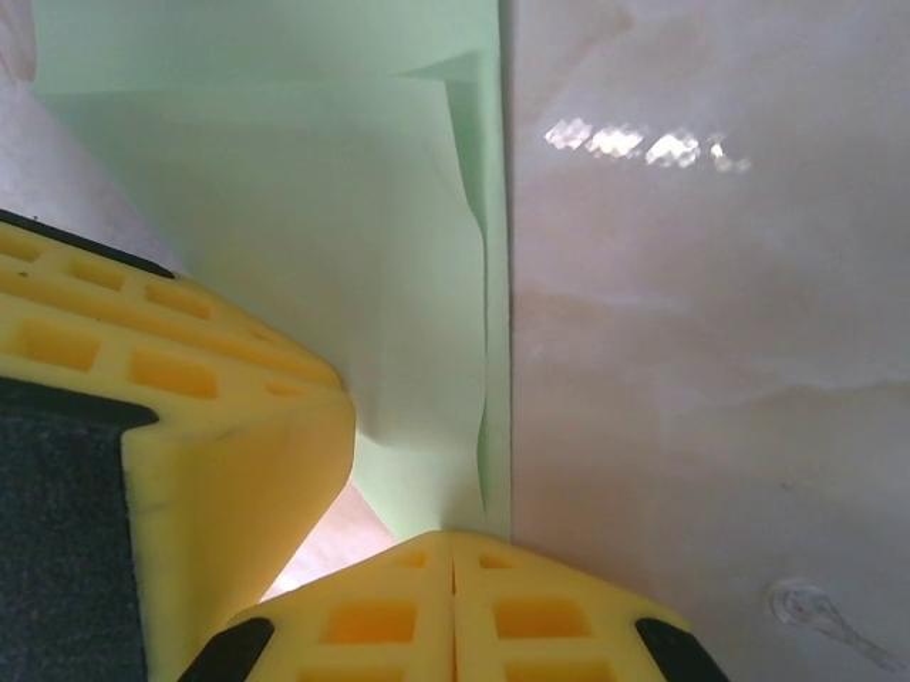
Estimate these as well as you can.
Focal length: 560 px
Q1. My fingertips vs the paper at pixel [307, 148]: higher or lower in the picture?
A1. Lower

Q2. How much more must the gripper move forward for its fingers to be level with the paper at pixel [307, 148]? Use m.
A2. Around 0.017 metres

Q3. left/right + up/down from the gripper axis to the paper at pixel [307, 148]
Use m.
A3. 0.022 metres left and 0.063 metres up

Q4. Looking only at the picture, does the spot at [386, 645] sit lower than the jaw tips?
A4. Yes

